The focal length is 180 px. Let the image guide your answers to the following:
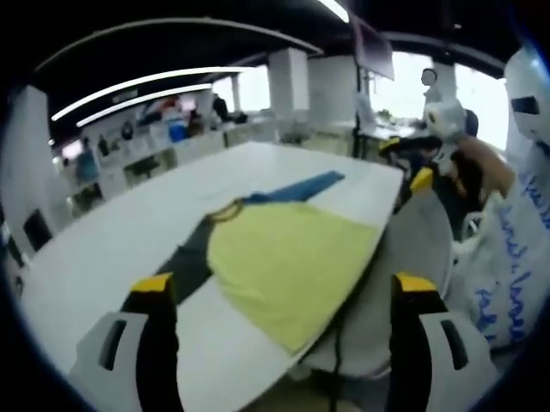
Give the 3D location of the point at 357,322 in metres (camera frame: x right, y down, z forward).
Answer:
(0.136, 0.219, 0.254)

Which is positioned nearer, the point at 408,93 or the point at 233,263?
the point at 233,263

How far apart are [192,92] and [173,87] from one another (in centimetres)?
75.5

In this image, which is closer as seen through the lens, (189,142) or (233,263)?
(233,263)

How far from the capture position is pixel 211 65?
4.305 meters

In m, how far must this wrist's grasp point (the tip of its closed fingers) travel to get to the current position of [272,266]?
0.264

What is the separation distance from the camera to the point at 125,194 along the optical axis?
0.774m

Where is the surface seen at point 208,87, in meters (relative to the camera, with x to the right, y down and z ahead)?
(-2.646, -4.070, 5.322)

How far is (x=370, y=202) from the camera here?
22.51 inches

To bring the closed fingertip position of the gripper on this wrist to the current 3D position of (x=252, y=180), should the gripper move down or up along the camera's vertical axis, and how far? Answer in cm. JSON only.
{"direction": "up", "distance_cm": 13.6}

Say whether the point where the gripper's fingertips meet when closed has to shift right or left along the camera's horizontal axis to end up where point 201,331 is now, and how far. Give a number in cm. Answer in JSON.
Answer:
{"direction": "left", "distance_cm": 13.9}

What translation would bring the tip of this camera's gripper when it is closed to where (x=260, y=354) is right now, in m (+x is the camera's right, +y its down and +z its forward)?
(-0.030, 0.192, 0.084)

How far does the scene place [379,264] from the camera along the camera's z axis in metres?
0.368

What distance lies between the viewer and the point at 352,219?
50.2 centimetres

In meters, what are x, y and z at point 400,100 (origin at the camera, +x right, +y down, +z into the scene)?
(2.684, -2.240, 3.005)

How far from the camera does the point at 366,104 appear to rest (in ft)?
3.361

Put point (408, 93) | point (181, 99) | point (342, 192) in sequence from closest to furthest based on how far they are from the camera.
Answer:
point (342, 192) < point (408, 93) < point (181, 99)

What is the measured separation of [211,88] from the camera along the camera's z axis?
212.37 inches

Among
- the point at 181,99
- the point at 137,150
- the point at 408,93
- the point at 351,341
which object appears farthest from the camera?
the point at 181,99

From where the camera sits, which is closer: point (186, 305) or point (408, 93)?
point (186, 305)

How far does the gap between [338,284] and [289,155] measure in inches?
34.09

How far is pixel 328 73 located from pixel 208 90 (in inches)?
162.87

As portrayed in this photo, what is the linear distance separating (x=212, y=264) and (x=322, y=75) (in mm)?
5662

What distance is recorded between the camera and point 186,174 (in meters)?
0.925

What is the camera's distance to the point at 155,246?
1.408ft

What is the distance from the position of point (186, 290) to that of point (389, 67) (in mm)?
1544

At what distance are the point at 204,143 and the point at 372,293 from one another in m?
2.671
